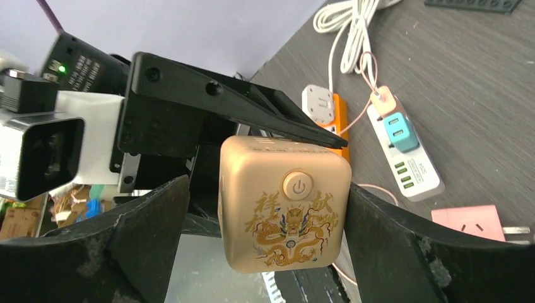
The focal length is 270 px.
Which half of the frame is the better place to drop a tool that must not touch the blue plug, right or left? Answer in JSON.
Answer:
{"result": "left"}
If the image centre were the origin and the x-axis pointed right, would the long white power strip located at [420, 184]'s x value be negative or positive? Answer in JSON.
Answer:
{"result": "positive"}
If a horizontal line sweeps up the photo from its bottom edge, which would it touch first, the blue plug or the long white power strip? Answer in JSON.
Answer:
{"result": "the long white power strip"}
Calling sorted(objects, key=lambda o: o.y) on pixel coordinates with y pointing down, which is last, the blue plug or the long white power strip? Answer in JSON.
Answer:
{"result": "the long white power strip"}
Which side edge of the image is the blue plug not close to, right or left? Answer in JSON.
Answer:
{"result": "left"}
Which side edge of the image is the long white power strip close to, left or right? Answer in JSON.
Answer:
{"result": "right"}
